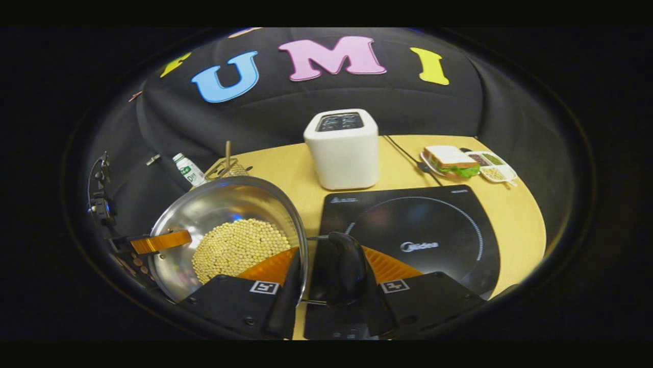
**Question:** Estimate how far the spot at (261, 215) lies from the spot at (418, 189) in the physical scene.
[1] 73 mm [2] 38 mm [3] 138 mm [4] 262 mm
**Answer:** [4]

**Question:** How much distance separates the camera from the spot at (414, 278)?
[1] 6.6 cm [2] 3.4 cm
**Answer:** [1]

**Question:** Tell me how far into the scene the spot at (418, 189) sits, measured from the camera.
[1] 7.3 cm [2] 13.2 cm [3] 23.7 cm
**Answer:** [3]

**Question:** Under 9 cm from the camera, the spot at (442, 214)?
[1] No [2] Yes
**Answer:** [1]

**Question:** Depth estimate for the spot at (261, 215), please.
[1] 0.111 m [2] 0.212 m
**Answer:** [2]

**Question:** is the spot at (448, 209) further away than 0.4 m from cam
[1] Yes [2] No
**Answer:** [2]

